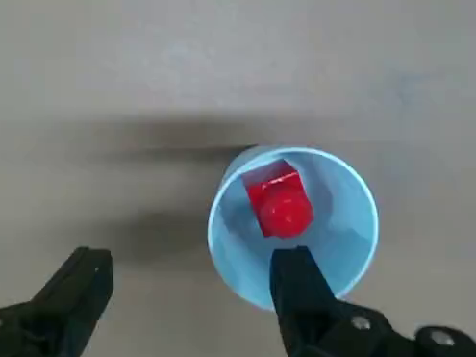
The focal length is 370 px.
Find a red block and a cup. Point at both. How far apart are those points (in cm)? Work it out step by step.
Red block: at (281, 201), depth ≈ 19.7 cm
Cup: at (341, 232), depth ≈ 19.0 cm
Difference across the image ≈ 3.3 cm
Depth difference = 19.7 - 19.0 = 0.7 cm
Straight-line distance = √(difference across the image² + depth difference²) = √(3.3² + 0.7²) = 3.4 cm
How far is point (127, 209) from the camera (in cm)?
24.5
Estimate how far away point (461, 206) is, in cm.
25.3
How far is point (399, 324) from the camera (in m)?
0.26
